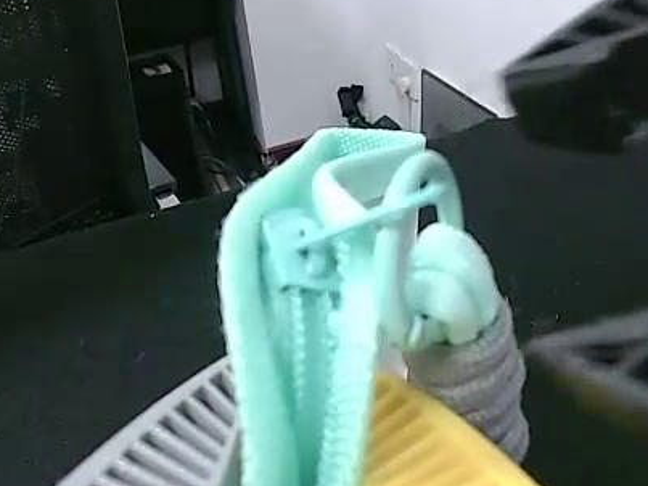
Report the depth value at the surface at [592, 163]. Tell me briefly. Looks like 52.9 cm.
Which has more distance from the camera: the surface at [34, 478] or the surface at [587, 295]? Answer in a sentence. The surface at [587, 295] is further away.
Camera distance of the surface at [436, 97]? Tell me briefly. About 166.8 cm from the camera.
What's the z-distance of the surface at [251, 261] from the camera? Tell me briefly. About 10.6 cm.
distance camera the surface at [259, 354]
Tell me briefly. Maybe 9.8 cm.
